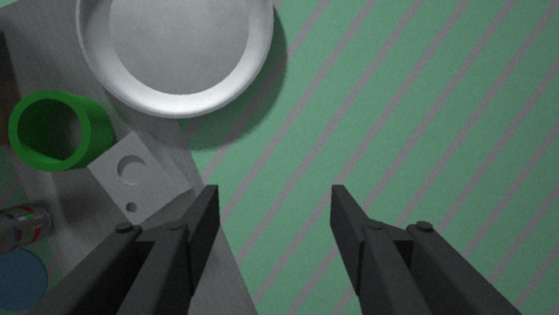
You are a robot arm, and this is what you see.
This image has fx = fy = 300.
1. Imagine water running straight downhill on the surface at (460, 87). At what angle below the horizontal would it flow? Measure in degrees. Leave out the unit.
0
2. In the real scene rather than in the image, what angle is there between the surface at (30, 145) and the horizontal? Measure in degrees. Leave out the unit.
90
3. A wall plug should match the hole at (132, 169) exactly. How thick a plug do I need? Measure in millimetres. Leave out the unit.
35
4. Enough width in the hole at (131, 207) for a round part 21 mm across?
No
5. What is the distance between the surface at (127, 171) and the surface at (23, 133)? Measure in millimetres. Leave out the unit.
135
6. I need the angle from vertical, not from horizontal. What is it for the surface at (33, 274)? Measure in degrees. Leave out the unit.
90
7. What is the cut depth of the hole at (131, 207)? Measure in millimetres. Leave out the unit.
7
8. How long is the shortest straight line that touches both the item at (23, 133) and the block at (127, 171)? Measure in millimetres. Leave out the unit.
11
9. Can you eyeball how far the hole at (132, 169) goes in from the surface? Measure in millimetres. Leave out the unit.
4
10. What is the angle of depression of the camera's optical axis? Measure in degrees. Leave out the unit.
87
